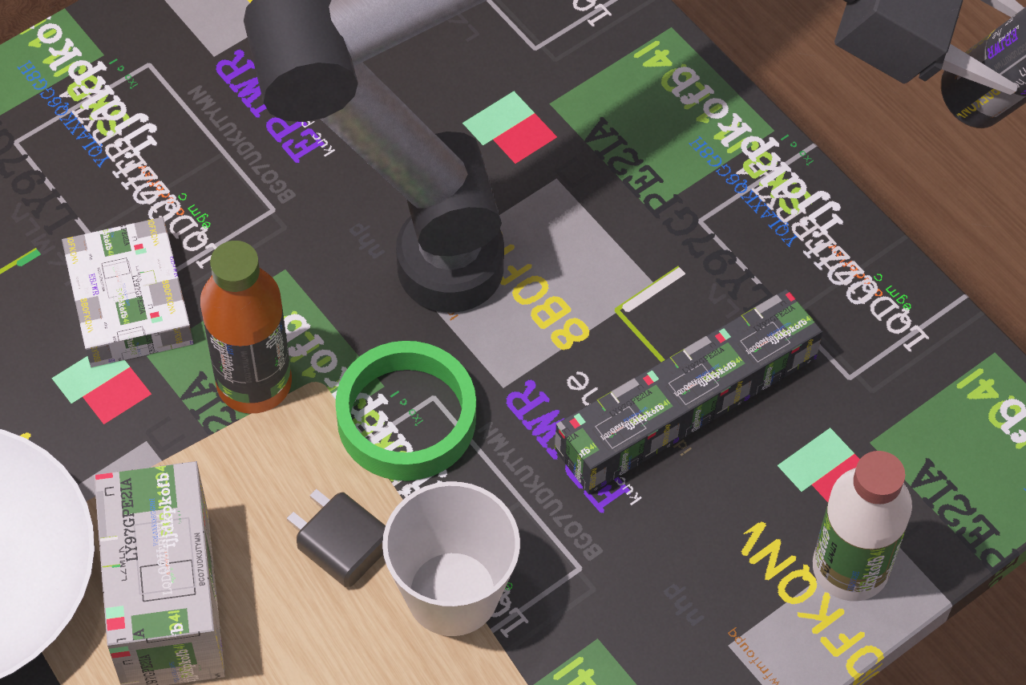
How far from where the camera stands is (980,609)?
2.537m

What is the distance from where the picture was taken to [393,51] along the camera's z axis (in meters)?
1.800

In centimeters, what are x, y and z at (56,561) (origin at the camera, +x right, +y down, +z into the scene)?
(-29.5, 14.2, 157.3)

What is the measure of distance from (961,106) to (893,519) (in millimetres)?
339

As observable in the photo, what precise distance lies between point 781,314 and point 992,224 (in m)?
1.192

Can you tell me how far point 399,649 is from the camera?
1.561m

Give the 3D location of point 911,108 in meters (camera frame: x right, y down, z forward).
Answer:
(0.468, -0.274, 2.855)

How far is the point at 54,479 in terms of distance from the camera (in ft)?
5.185

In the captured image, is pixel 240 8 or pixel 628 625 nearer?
pixel 628 625

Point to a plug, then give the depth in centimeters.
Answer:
(340, 537), 157.4 centimeters

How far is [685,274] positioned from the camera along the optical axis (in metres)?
1.706

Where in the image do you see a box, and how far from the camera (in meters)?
(127,292), 1.661 meters

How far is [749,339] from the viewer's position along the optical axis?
64.40 inches

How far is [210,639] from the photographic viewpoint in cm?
149.5

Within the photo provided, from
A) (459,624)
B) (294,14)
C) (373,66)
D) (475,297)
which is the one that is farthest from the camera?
(373,66)

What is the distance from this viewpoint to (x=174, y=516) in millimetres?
1522

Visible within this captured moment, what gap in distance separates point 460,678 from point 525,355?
24.2 centimetres

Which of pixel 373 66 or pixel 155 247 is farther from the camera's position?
pixel 373 66

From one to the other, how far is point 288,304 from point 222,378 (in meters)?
0.097
